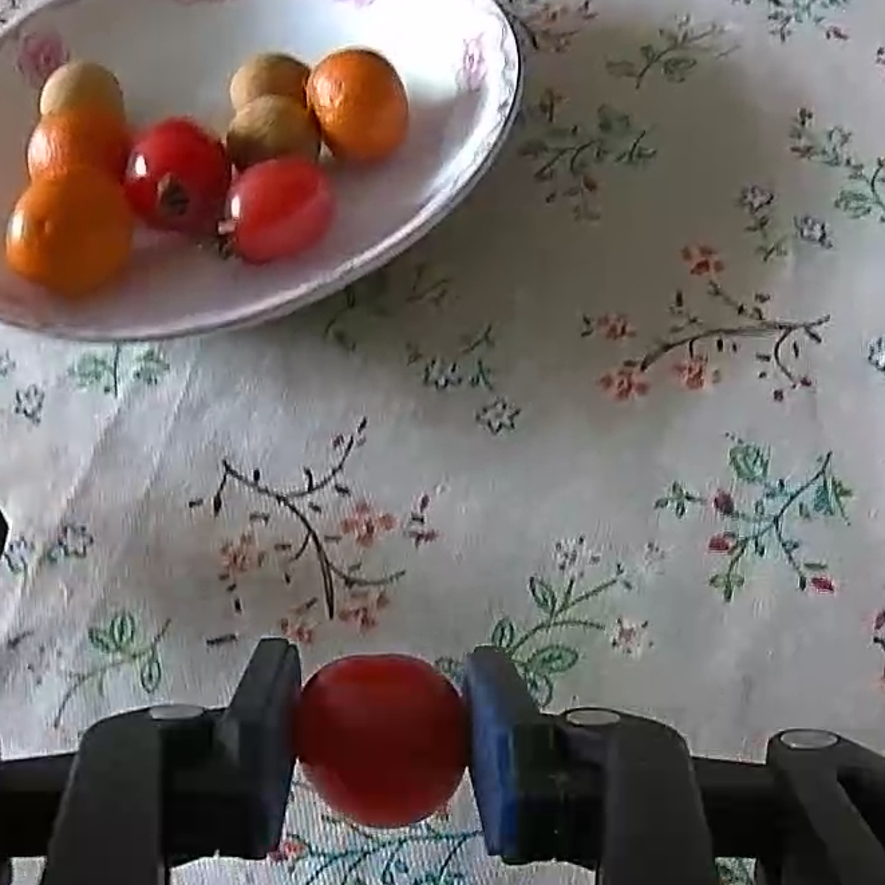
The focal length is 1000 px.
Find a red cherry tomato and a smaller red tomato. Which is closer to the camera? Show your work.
Red cherry tomato: at (378, 730), depth ~ 12.8 cm
Smaller red tomato: at (281, 204), depth ~ 24.4 cm
Comparison: 12.8 < 24.4
Answer: red cherry tomato
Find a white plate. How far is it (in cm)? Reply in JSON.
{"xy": [169, 22], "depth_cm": 31.9}
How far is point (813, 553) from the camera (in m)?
0.199
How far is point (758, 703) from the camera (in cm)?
18.4
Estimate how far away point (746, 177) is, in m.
0.263
